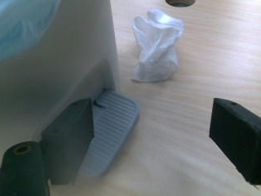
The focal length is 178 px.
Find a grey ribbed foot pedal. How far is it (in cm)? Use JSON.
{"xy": [113, 123], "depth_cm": 13.9}
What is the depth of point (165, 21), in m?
0.19
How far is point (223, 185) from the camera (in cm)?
13.6
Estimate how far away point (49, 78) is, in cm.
10.7
